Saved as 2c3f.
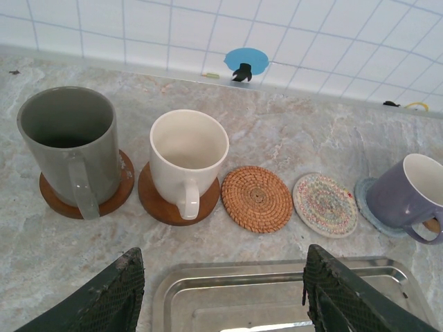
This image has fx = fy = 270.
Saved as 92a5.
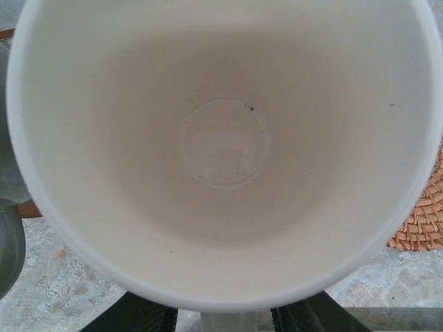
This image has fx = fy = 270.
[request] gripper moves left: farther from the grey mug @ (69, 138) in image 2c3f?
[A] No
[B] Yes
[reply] [A]
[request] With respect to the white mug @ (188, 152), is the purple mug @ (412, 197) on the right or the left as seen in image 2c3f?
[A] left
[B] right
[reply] [B]
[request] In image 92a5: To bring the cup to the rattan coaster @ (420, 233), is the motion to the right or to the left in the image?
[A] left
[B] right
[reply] [B]
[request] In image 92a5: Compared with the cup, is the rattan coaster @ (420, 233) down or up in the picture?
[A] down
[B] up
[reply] [A]
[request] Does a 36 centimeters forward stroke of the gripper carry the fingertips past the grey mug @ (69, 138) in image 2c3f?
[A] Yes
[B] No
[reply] [A]
